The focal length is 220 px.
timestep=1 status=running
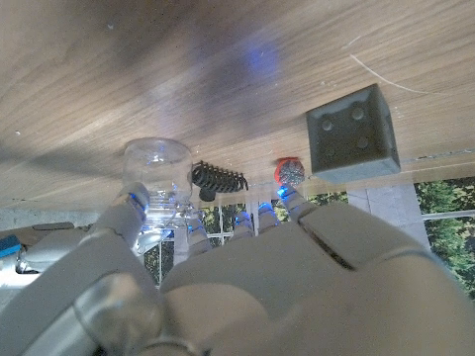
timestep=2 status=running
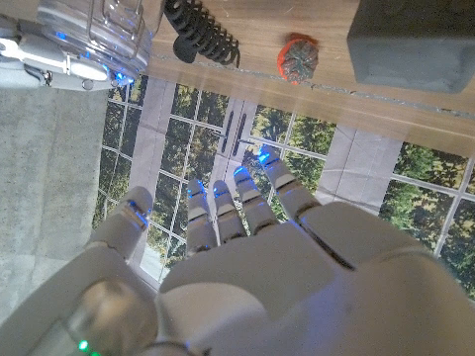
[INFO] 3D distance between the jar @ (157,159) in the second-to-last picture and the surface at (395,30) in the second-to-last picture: 201 millimetres.
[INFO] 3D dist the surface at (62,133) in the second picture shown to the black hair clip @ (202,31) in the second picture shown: 904 millimetres.
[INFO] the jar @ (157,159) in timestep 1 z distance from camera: 224 millimetres.
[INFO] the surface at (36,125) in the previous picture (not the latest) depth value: 193 millimetres.
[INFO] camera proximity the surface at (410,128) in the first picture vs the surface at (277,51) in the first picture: The surface at (277,51) in the first picture.
